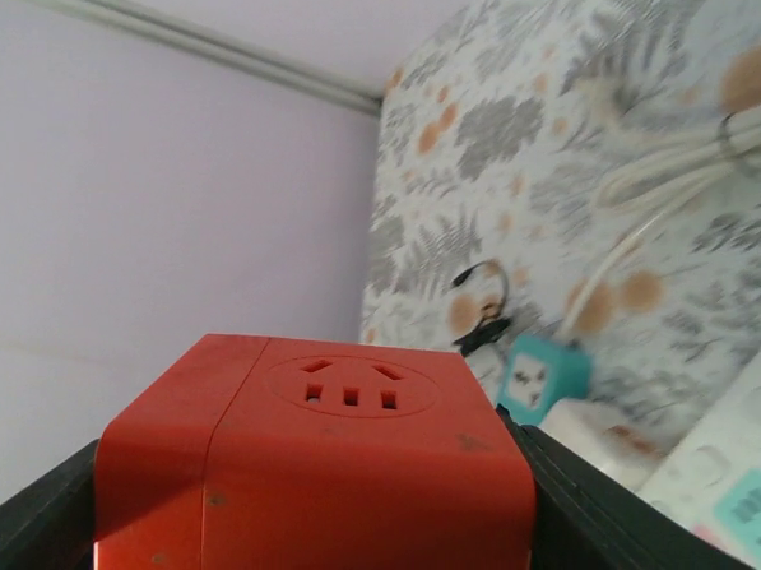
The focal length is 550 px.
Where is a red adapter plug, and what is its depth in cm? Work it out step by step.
Position in the image: (304, 454)
Opposite edges: (97, 452), (520, 452)
Apparent size = 520 − 97 = 423 px
Real size ≈ 6.1 cm
Distance from the camera = focal length × real size ÷ apparent size = 550 × 6.1 ÷ 423 = 7.9 cm
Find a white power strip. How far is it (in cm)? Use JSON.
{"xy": [746, 483], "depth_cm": 26.3}
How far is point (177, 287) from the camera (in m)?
0.695
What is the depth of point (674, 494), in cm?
29.1
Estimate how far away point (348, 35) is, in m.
0.728
